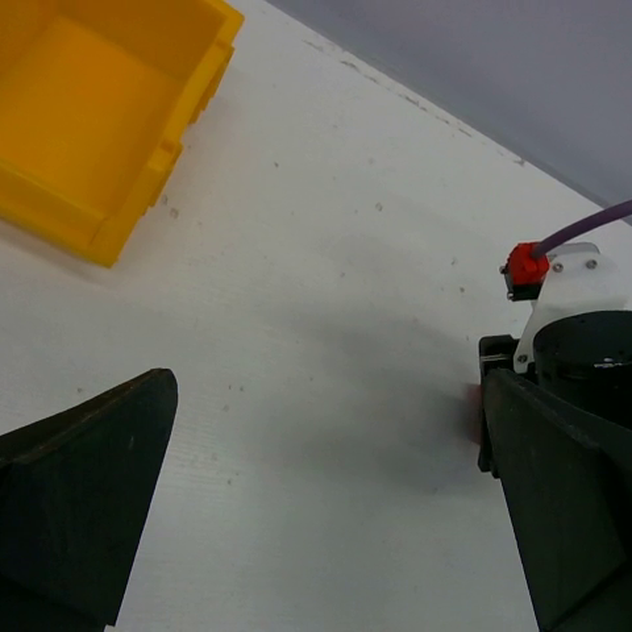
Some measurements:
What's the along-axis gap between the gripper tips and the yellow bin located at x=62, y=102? 246mm
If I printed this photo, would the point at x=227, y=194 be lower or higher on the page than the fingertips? higher
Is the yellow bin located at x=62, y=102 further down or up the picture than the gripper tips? up
